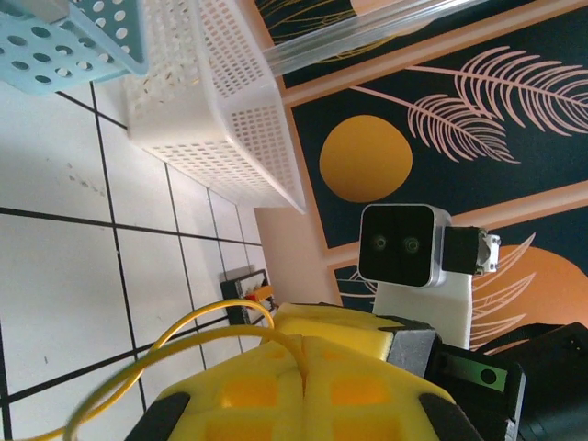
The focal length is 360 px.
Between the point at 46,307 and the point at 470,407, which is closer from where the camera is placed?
the point at 470,407

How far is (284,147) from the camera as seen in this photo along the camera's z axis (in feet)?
2.034

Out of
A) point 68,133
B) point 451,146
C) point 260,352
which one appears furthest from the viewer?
point 451,146

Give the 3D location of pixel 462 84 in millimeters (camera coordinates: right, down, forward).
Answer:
(327, -264, 692)

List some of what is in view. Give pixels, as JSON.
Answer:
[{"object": "yellow strand", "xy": [161, 344]}]

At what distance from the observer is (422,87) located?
0.710 metres

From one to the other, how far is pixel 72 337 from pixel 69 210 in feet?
0.281

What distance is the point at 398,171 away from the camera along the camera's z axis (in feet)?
2.312

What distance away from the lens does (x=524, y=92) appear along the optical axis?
0.665m

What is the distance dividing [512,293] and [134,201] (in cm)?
63.2

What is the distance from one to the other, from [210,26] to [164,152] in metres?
0.235

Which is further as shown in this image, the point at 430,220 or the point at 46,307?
the point at 46,307

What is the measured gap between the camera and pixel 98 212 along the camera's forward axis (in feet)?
0.910

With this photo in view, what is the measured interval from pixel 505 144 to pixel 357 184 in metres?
0.278

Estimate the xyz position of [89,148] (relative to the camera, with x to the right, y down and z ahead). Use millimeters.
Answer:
(-161, -59, 286)

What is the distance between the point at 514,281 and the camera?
0.638 m

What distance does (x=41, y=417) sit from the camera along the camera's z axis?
19.3 cm

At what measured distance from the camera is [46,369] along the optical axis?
0.202 metres
